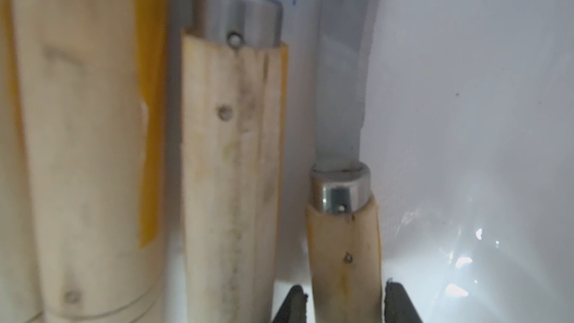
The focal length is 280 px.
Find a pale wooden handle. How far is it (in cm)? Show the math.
Location: (344, 237)
Edges: (313, 292), (382, 287)
Span in the image = √((382 − 313)² + (292 − 287)²) = 69 px
Actual span ≈ 2.2 cm
Distance = focal length × actual span ÷ span in the image = 280 × 2.2 ÷ 69 = 8.9 cm
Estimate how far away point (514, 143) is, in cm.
9.4
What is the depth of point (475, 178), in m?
0.10
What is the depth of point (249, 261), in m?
0.08
